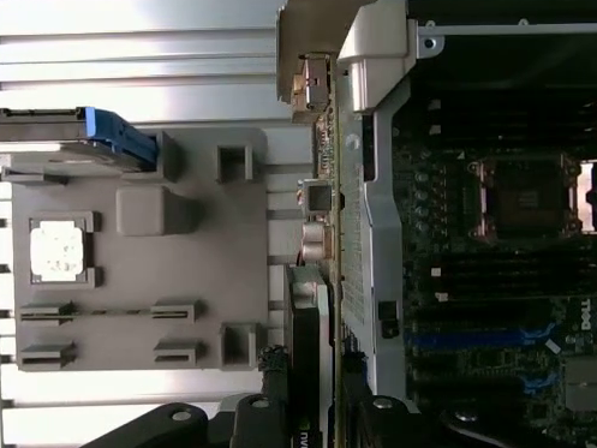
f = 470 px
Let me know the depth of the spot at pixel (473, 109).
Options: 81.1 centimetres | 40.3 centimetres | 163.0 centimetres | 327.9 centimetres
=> 40.3 centimetres
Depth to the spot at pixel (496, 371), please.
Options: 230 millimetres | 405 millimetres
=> 405 millimetres
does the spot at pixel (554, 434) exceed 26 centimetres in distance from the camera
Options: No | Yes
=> Yes
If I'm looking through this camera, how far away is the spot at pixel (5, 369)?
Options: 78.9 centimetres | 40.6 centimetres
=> 40.6 centimetres
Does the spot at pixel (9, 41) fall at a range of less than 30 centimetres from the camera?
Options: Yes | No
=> No
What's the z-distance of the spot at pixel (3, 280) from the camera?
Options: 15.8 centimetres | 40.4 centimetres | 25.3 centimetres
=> 40.4 centimetres
